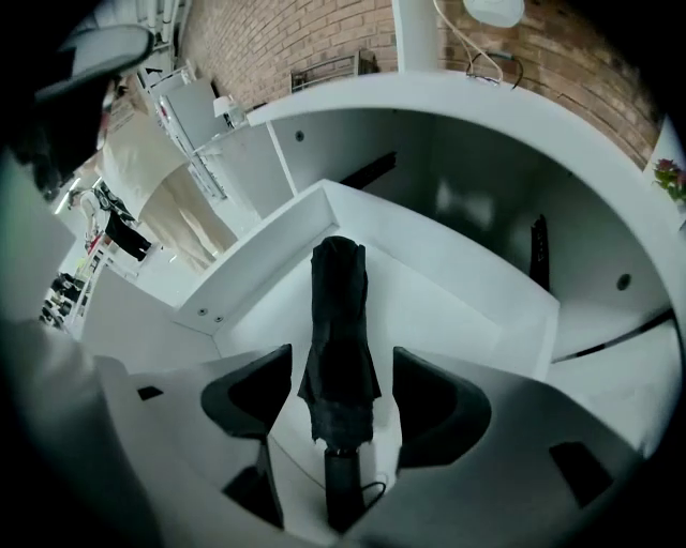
For this image, determine the depth of pixel <250, 294>.
=> approximately 9.5 inches
